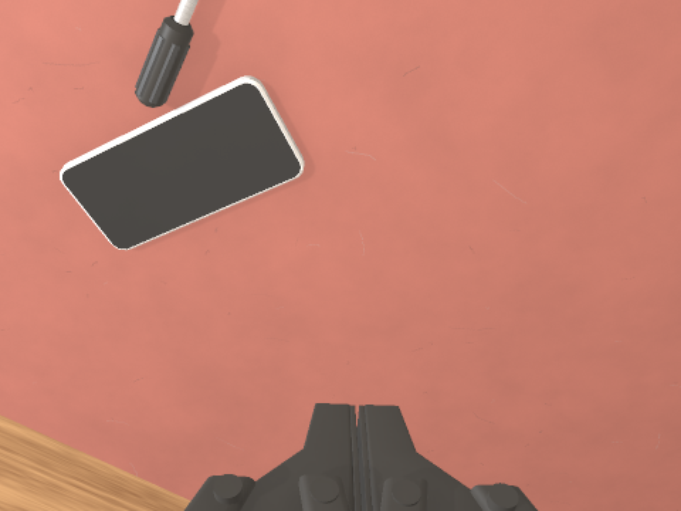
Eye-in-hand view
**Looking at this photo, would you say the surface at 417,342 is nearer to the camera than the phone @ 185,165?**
no

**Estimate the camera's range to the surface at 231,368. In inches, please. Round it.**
20 in

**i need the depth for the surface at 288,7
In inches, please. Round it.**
14 in

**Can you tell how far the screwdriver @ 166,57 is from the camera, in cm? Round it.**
35 cm

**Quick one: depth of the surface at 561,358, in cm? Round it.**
51 cm

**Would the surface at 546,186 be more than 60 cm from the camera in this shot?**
no

